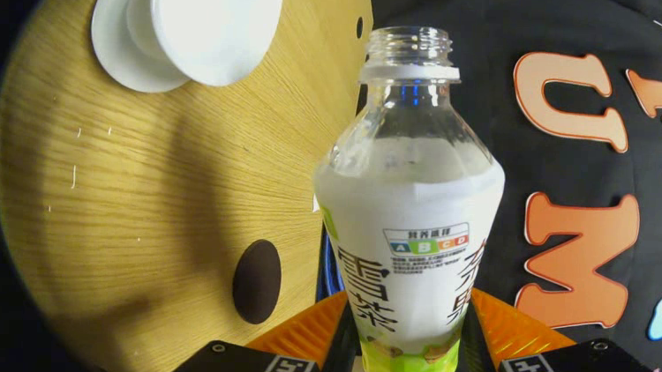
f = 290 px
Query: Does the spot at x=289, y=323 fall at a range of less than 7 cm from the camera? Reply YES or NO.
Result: NO
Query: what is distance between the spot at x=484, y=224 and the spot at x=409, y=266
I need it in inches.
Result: It's about 1.0 in.
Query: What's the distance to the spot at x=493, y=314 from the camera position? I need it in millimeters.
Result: Roughly 93 mm.
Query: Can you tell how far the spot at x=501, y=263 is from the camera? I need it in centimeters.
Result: Around 40.3 cm.
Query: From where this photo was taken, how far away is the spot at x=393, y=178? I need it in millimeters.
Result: Its depth is about 65 mm.
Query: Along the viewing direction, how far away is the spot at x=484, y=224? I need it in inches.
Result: 2.7 in from the camera.
